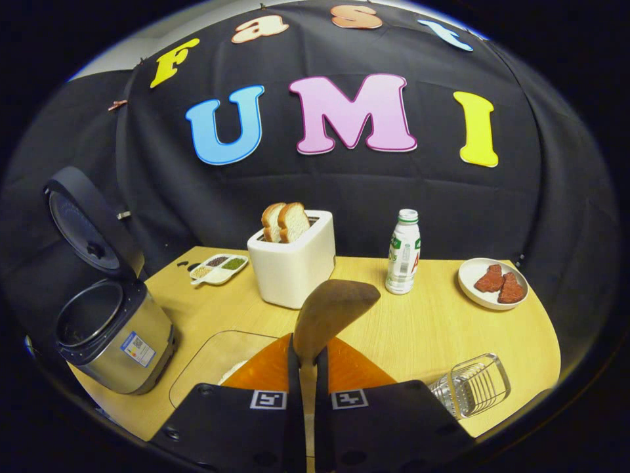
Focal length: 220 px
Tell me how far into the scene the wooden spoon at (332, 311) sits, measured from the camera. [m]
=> Maybe 0.085 m.
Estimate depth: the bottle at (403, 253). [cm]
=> 38.5 cm or so.
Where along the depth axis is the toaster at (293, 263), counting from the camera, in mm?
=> The toaster at (293, 263) sits about 362 mm away.
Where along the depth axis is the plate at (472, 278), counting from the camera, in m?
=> It's roughly 0.405 m from the lens.
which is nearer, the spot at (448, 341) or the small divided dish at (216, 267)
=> The spot at (448, 341) sits closer.
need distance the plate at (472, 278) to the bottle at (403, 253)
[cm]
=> Looks like 23.7 cm.
